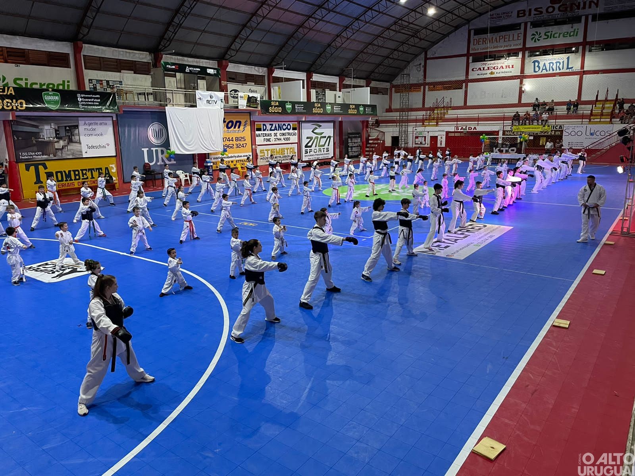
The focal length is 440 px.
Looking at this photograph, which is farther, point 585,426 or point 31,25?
point 31,25

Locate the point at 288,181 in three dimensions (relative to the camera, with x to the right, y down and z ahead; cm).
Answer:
(-223, -441, 3434)

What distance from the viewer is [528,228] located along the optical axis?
17156 millimetres

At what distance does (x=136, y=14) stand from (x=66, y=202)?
12912 mm

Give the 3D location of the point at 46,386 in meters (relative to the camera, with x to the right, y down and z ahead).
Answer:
(-4.42, 2.42, 7.25)

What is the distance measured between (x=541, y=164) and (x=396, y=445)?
2561cm

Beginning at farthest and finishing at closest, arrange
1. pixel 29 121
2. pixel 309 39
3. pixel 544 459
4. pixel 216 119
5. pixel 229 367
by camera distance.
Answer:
pixel 309 39 > pixel 216 119 > pixel 29 121 > pixel 229 367 > pixel 544 459

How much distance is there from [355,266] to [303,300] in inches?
130

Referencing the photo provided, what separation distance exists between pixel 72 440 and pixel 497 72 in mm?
53684

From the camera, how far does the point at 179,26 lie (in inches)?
1197

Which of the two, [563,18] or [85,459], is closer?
[85,459]

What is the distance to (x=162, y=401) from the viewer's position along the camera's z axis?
22.1 ft

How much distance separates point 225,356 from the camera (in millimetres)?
8047

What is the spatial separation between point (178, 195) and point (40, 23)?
1627 cm

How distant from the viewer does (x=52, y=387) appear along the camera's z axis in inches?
283

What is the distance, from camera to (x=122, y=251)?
50.2 ft

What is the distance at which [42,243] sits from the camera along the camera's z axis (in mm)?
16484

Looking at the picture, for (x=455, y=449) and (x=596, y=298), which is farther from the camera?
(x=596, y=298)

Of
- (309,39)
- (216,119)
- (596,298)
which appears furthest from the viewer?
(309,39)

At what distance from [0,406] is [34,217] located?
14592mm

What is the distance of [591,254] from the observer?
13.5 metres

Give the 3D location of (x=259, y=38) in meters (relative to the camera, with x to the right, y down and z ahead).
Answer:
(-4.80, -16.48, 36.62)

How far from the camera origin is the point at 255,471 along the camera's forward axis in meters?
5.30
